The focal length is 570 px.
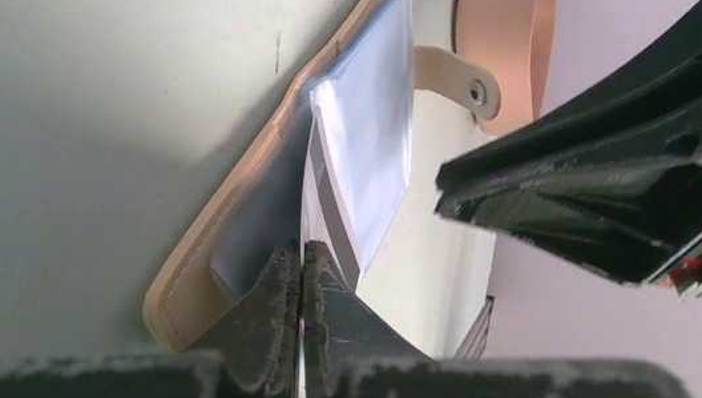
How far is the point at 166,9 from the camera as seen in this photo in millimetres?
108

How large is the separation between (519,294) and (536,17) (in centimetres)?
47.6

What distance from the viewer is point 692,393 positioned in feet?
2.479

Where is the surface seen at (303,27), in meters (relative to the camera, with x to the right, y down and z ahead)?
(-0.014, -0.049, 0.161)

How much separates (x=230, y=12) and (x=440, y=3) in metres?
0.191

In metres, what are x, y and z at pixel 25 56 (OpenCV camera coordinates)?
(-0.049, -0.021, 0.081)

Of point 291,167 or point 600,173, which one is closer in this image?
point 291,167

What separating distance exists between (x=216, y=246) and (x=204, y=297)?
0.012 m

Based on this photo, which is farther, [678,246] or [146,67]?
[678,246]

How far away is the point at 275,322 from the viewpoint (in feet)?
0.298

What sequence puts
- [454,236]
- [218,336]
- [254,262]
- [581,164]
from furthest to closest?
1. [454,236]
2. [581,164]
3. [254,262]
4. [218,336]

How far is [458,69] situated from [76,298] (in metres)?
0.174

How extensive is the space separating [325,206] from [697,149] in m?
0.114

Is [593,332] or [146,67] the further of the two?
[593,332]

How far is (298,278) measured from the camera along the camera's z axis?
0.376 ft

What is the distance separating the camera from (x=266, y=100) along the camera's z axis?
0.489 feet

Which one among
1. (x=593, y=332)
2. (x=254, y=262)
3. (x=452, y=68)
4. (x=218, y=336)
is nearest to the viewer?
(x=218, y=336)

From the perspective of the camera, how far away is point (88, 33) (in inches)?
3.58

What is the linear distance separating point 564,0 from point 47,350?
0.791 metres

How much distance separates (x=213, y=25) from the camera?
0.401 feet

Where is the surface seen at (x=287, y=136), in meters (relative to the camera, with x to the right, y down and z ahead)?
(-0.018, -0.017, 0.158)

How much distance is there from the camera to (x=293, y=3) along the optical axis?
15.3 centimetres

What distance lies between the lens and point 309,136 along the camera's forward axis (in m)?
0.167
